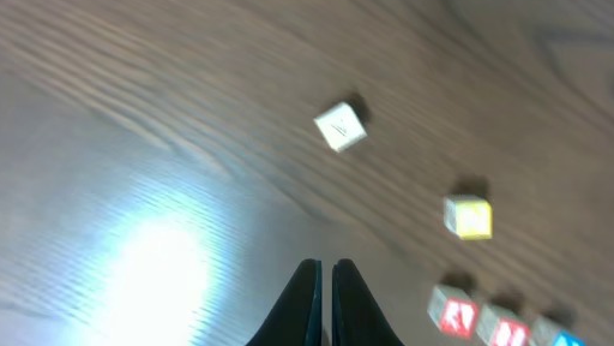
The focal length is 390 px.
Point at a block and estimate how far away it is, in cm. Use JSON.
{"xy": [338, 123], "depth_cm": 33.1}
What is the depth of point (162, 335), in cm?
35.9
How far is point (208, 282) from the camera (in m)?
0.36
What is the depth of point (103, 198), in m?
0.35
